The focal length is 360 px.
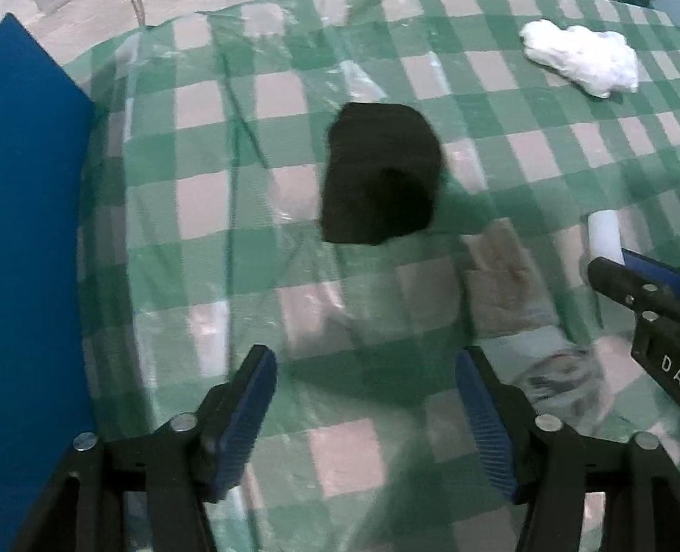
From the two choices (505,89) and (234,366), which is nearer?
(234,366)

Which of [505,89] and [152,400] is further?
[505,89]

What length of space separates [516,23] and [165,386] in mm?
337

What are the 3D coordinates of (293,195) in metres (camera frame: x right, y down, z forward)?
(-0.025, -0.042, 0.185)

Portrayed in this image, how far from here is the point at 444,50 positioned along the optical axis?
0.204 metres

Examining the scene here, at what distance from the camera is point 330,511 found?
0.484 ft

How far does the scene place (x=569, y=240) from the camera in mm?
185

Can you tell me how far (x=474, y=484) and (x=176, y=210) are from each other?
8.16 inches

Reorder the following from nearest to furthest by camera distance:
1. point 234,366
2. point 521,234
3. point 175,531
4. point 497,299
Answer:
point 175,531
point 497,299
point 234,366
point 521,234

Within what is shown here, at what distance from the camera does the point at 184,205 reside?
17.5 centimetres

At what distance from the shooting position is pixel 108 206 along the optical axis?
0.177m

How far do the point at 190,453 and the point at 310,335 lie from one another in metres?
0.103

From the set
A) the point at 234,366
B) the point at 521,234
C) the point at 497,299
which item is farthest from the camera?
the point at 521,234

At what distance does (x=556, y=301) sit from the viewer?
17.6 cm

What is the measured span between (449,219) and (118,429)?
0.704 ft

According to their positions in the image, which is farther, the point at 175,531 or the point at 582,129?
the point at 582,129

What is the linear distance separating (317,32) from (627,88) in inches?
8.99

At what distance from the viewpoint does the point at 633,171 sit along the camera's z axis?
0.636 feet

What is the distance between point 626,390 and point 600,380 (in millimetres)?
76

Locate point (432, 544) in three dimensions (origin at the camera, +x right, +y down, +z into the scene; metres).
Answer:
(0.043, 0.136, 0.139)

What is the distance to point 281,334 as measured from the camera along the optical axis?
16.9 centimetres

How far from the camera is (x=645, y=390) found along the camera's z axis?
15.2cm

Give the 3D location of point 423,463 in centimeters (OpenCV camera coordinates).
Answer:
(3.9, 9.2, 15.6)
